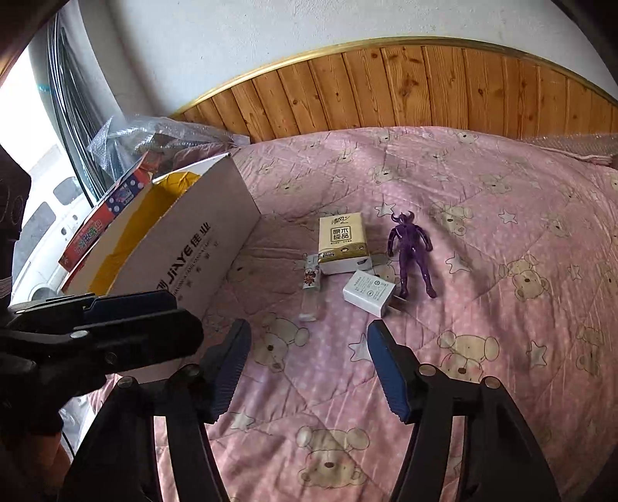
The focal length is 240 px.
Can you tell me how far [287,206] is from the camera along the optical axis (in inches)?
14.67

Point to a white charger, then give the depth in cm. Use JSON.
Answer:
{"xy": [369, 292], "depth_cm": 20.7}

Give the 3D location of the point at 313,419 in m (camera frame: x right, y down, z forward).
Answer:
(0.004, 0.128, 0.163)

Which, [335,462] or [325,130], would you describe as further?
[325,130]

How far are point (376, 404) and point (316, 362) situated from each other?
0.066m

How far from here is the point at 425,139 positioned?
40.7 centimetres

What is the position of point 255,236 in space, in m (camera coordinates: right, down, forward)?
(-0.080, -0.039, 0.348)

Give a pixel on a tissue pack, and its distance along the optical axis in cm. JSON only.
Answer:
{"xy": [342, 239], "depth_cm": 25.2}

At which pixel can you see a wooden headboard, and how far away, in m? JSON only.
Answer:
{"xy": [425, 89], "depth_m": 0.374}

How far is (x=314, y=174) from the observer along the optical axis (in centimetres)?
42.1

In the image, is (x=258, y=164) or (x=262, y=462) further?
(x=258, y=164)

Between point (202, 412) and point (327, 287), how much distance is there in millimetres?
196

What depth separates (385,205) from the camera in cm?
30.0

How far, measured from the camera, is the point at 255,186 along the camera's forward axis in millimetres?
463

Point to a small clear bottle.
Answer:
(311, 290)

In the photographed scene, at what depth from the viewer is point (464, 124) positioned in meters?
0.390

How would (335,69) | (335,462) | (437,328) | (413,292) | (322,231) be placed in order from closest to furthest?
(335,462) → (437,328) → (413,292) → (322,231) → (335,69)

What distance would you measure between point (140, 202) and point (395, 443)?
0.518 m

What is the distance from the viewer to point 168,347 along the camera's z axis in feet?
0.233

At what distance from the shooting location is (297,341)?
21.7 cm

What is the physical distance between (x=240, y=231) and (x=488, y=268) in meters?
0.319
